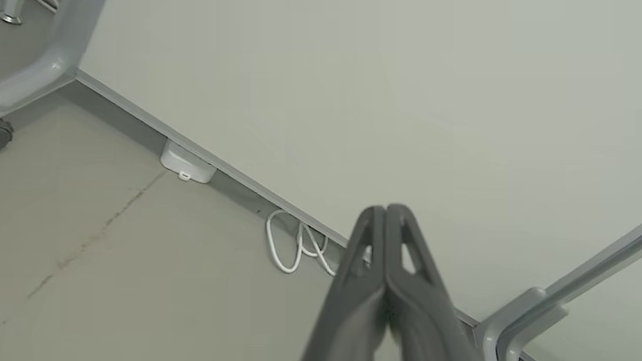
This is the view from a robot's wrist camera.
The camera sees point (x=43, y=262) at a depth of 0.593 m.
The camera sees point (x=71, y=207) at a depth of 0.667 m.
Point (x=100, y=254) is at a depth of 0.641 m.
